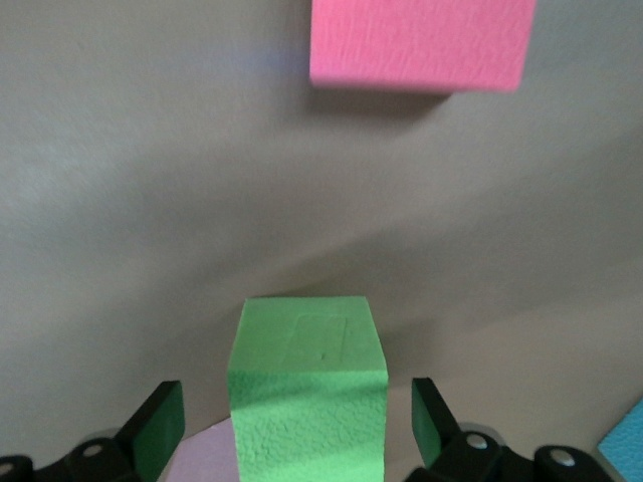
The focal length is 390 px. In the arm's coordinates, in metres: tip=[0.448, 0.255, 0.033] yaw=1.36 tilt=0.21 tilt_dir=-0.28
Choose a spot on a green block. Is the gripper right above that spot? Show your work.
Green block: pixel (308, 377)
Spot straight below the gripper: (298, 384)
Error right in the image ≈ 0.006 m
Error up in the image ≈ 0.022 m
Image right, in the arm's axes = (cos(yaw), sin(yaw)) = (cos(1.36), sin(1.36)) = (0.209, 0.978)
Image up, in the arm's axes = (-sin(yaw), cos(yaw)) = (-0.978, 0.209)
Move = error right * image right + error up * image up = 0.006 * (0.209, 0.978) + 0.022 * (-0.978, 0.209) = (-0.020, 0.010) m
New position = tip + move = (0.448, 0.255) + (-0.020, 0.010) = (0.428, 0.265) m
Distance to move = sqrt((-0.020)^2 + 0.010^2) = 0.022 m
Lined up (within 0.02 m)? 0.022 >= 0.02, so no
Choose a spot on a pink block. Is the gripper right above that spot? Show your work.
Pink block: pixel (440, 45)
Spot straight below the gripper: (298, 384)
Error right in the image ≈ 0.043 m
Error up in the image ≈ 0.125 m
Image right, in the arm's axes = (cos(yaw), sin(yaw)) = (cos(1.36), sin(1.36)) = (0.209, 0.978)
Image up, in the arm's axes = (-sin(yaw), cos(yaw)) = (-0.978, 0.209)
Move = error right * image right + error up * image up = 0.043 * (0.209, 0.978) + 0.125 * (-0.978, 0.209) = (-0.113, 0.068) m
New position = tip + move = (0.448, 0.255) + (-0.113, 0.068) = (0.335, 0.323) m
Distance to move = sqrt((-0.113)^2 + 0.068^2) = 0.132 m
Lined up (within 0.02 m)? 0.132 >= 0.02, so no
